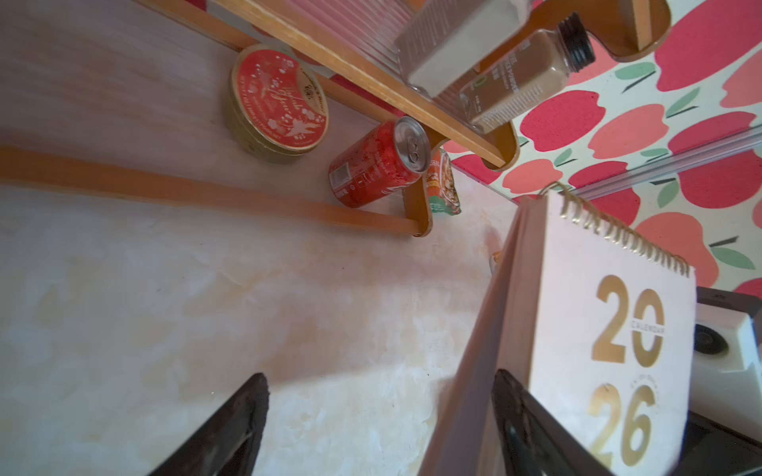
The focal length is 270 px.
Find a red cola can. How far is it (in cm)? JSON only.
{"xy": [387, 161], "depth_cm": 25.0}
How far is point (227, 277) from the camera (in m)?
0.230
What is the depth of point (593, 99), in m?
0.490
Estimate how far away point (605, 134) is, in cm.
58.3
